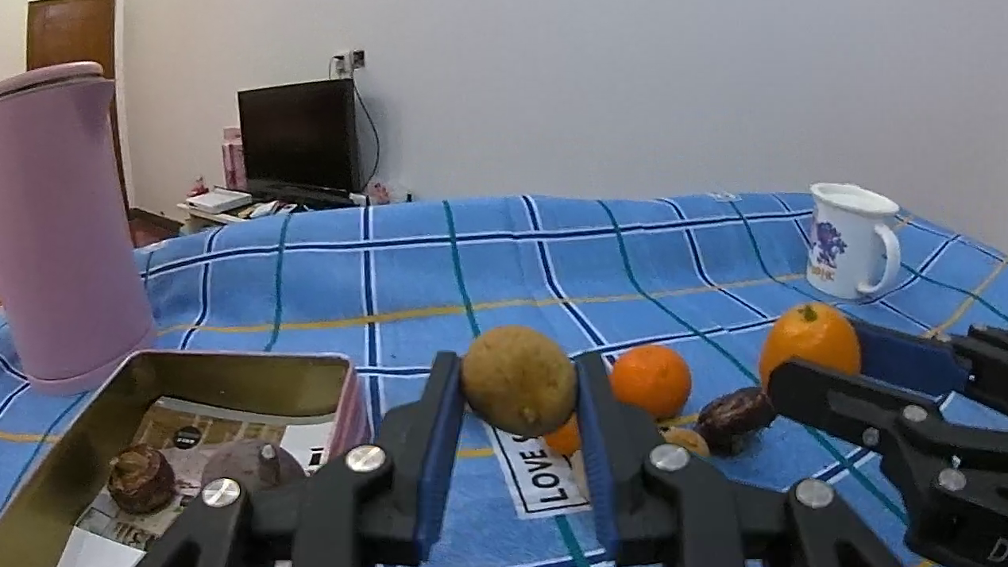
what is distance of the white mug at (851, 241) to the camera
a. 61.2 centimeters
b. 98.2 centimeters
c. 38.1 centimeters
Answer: c
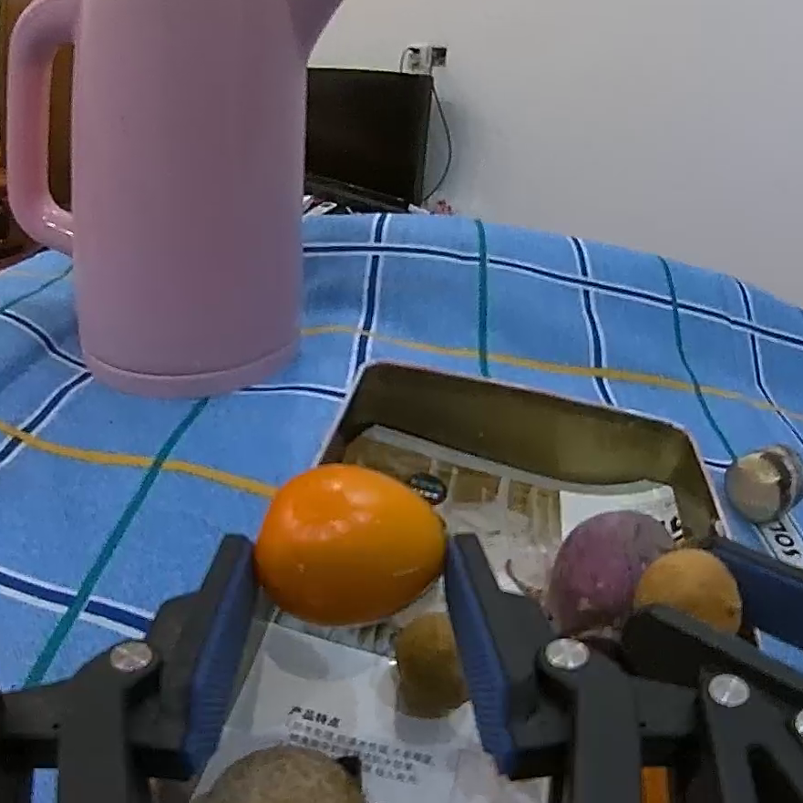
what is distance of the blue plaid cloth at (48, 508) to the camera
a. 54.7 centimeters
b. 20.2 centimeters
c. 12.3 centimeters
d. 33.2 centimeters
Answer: b
